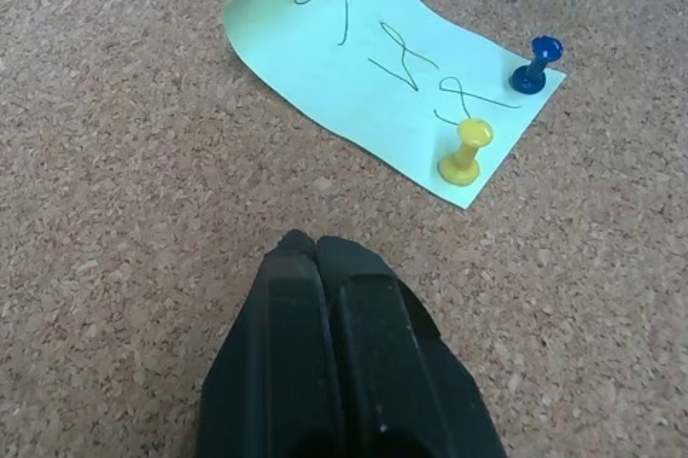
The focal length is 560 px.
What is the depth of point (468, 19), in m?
0.15
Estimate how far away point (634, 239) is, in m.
0.11
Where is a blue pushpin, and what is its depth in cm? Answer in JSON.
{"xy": [538, 63], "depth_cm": 12.5}
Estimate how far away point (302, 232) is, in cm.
11.0
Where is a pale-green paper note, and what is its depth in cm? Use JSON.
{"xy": [383, 63], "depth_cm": 13.8}
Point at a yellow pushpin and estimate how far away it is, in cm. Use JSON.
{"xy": [464, 152], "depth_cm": 11.1}
